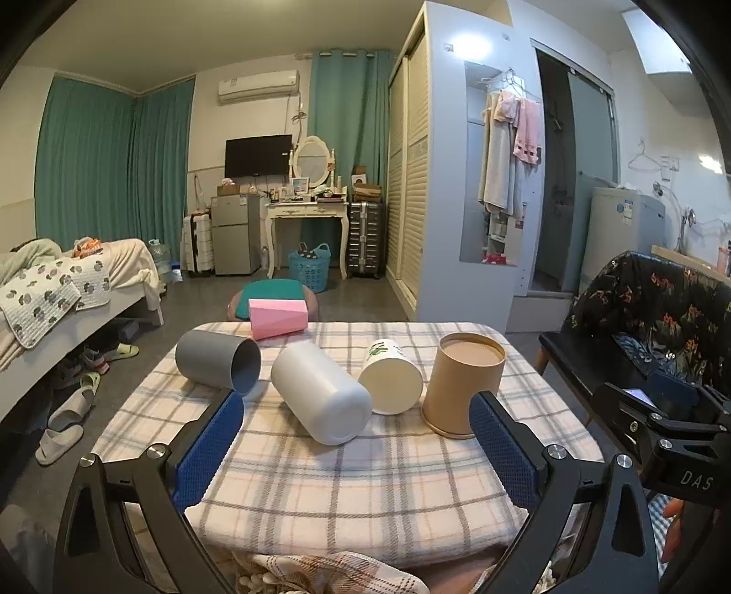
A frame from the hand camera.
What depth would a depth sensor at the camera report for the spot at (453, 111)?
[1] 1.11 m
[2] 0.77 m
[1]
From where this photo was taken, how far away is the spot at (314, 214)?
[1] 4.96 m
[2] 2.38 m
[2]
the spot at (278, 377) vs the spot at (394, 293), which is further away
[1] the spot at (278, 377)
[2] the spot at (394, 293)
[2]
